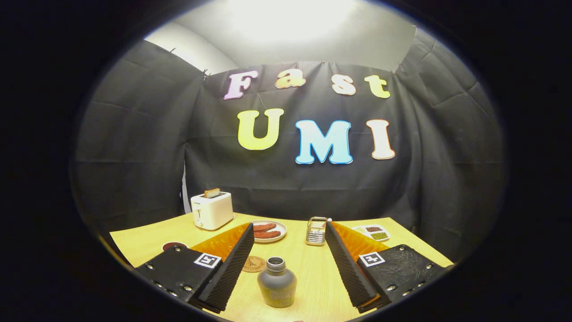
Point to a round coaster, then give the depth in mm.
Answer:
(254, 264), 313 mm

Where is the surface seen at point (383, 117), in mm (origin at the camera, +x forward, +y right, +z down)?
(741, 595, -361)

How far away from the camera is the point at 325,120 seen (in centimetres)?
81.3

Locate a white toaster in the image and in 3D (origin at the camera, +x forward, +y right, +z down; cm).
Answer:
(212, 209), at (53.5, -32.8, 20.7)

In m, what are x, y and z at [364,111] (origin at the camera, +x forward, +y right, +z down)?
(0.769, 0.470, -0.401)

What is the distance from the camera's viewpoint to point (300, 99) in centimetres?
86.0

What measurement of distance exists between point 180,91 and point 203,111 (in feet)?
1.354

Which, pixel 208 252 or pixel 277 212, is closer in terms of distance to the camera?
pixel 208 252

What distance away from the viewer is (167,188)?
2.762 ft

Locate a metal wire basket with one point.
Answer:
(316, 231)

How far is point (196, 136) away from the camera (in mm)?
1019

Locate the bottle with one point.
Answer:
(277, 282)

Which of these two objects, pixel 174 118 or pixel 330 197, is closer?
pixel 330 197

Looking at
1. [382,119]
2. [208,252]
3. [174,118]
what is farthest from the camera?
[174,118]

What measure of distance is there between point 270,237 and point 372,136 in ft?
2.627

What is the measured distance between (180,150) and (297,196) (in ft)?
3.423

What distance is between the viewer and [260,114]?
90.5 centimetres

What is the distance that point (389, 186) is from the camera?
70.4 centimetres

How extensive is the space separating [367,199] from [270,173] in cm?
59.2

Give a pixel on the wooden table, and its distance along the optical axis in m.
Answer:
[313, 269], 0.310 m

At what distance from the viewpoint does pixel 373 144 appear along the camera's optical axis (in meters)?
0.743

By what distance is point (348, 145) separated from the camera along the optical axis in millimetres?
772
